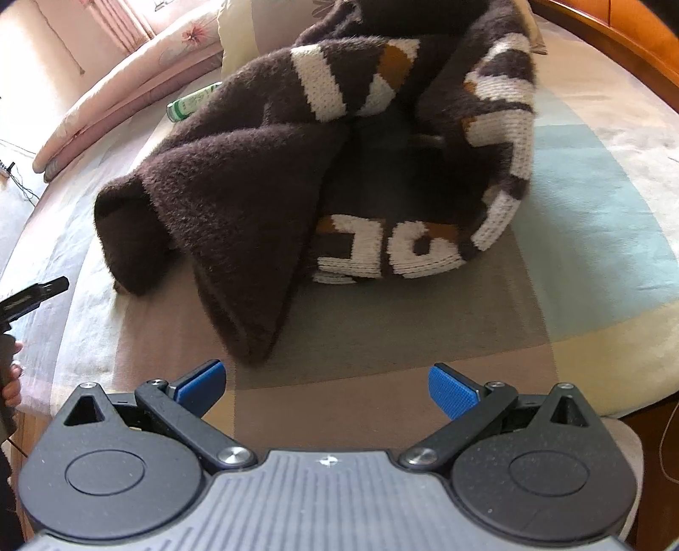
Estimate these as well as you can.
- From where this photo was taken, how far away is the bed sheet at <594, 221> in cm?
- 20.0 cm.
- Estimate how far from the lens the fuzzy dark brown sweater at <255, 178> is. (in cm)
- 19.7 cm.
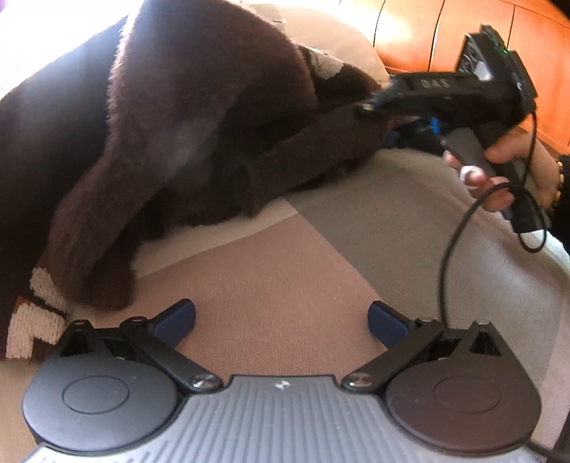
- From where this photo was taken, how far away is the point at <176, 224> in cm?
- 21.6 cm.
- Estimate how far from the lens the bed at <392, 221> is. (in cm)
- 22.7 cm.
